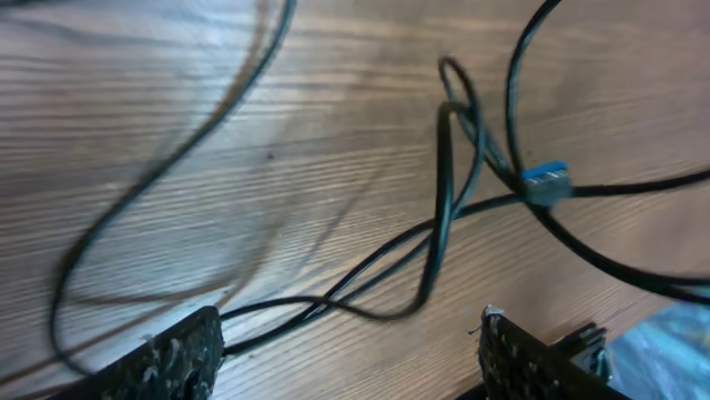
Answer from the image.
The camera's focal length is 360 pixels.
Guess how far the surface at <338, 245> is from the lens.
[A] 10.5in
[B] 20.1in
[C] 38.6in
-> [A] 10.5in
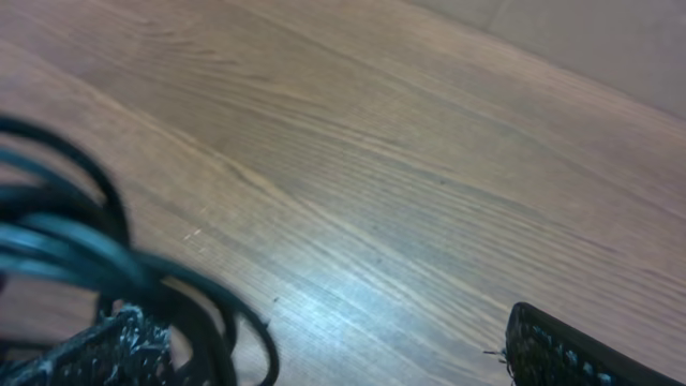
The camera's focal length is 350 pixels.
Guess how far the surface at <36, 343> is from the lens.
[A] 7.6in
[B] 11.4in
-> [B] 11.4in
